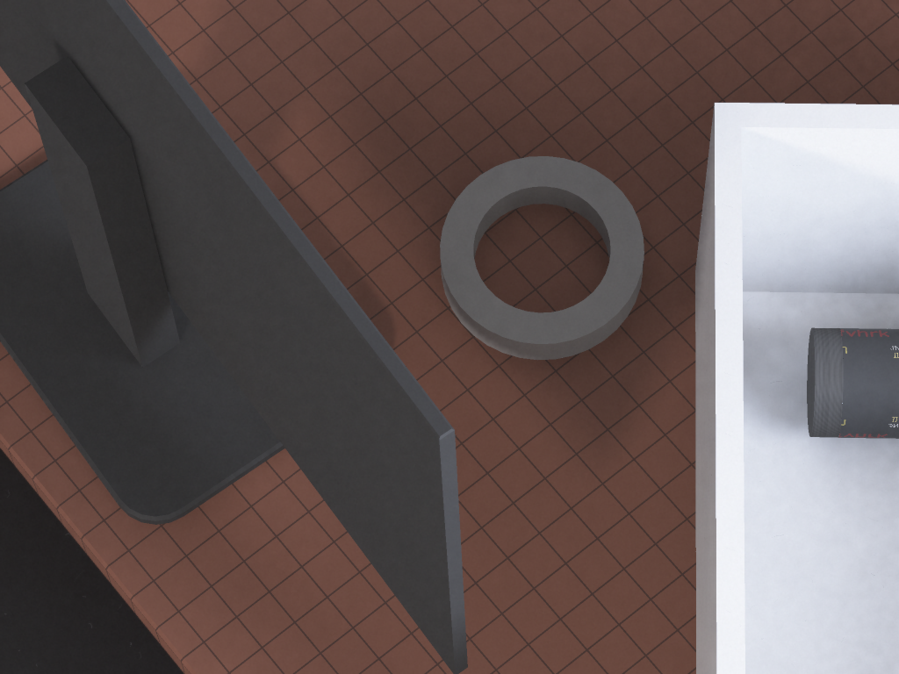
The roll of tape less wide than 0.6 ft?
Yes

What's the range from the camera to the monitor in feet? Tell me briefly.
6.1 ft, roughly.

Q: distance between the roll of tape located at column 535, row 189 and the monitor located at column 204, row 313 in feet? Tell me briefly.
About 0.8 ft, straight-line.

